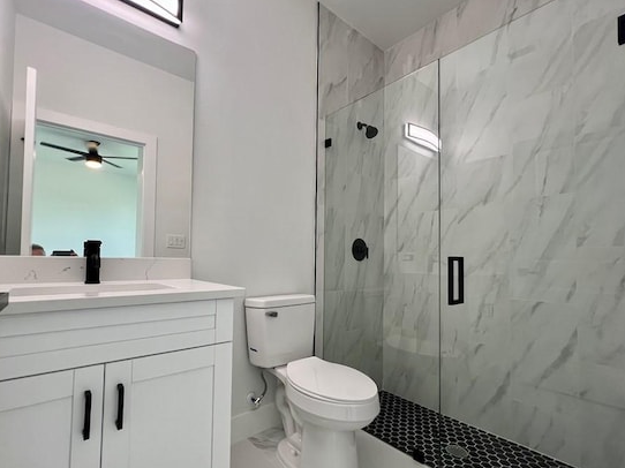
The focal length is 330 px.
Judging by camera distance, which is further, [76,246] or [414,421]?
[414,421]

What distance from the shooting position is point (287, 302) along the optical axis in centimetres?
177

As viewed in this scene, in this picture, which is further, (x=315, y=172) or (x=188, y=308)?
(x=315, y=172)

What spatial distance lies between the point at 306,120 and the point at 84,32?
1.22 m

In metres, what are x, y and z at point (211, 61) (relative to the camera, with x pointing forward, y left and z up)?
(1.70, 0.52, 0.88)

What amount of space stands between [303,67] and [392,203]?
108cm

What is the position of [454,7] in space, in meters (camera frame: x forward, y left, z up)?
(2.36, -0.95, 1.52)

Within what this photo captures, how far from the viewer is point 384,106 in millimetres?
2329

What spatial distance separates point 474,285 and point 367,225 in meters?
0.76

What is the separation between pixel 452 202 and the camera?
210cm

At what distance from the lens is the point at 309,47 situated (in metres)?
2.20

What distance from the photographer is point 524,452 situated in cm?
171

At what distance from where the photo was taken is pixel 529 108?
6.22ft

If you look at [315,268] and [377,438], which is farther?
[315,268]

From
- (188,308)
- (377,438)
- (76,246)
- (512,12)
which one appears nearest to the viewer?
(188,308)

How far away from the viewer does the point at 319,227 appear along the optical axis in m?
2.18

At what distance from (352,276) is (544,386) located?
3.84 feet

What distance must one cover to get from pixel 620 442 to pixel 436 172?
5.14ft

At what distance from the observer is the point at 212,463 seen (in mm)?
1045

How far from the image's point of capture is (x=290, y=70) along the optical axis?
2072 millimetres

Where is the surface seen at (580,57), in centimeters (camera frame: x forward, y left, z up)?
(175, -131, 87)

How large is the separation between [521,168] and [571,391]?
1.16 meters

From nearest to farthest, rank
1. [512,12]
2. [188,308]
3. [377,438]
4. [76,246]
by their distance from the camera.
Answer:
[188,308], [76,246], [377,438], [512,12]
